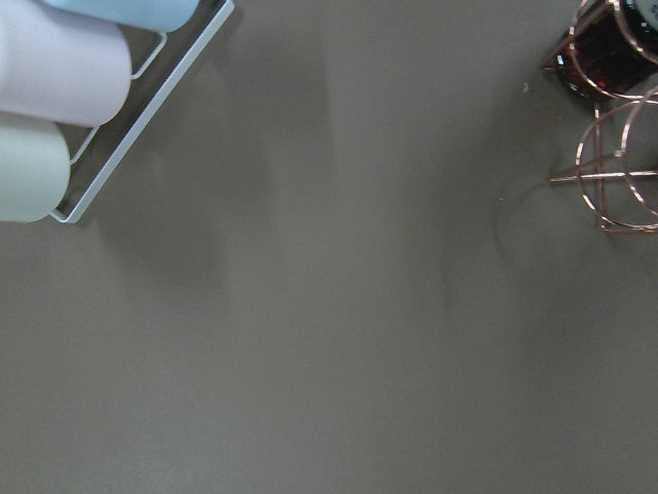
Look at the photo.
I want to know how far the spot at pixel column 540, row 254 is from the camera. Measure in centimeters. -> About 38.3 cm
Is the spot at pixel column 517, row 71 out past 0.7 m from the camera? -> No
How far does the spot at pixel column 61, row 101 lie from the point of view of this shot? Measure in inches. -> About 11.2 in
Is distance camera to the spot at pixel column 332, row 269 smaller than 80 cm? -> Yes
